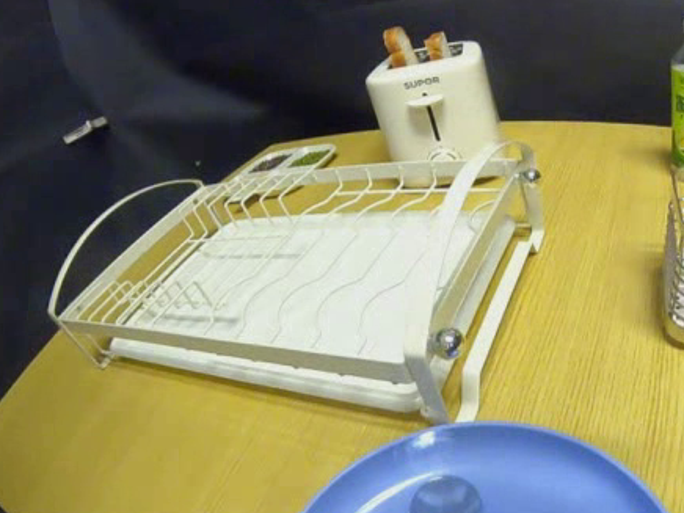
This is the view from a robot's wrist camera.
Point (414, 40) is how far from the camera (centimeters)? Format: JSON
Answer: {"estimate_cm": 75.7}
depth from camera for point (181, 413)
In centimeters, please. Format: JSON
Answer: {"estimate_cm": 38.7}
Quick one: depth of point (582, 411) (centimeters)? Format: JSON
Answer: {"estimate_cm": 25.9}
